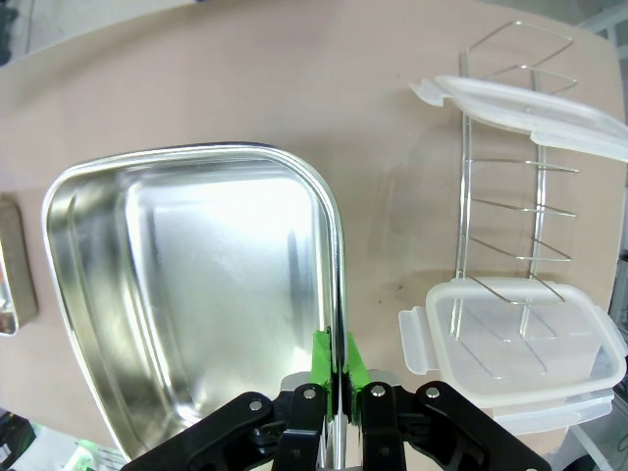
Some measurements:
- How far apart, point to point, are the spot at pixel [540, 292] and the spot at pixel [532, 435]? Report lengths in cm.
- 23.9 centimetres
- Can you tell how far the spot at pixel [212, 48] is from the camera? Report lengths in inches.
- 12.2 inches
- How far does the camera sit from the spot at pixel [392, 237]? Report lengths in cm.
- 34.1 centimetres
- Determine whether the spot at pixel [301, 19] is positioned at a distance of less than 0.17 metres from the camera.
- no
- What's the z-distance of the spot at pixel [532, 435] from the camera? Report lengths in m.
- 0.391 metres
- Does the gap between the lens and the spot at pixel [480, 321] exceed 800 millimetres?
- no
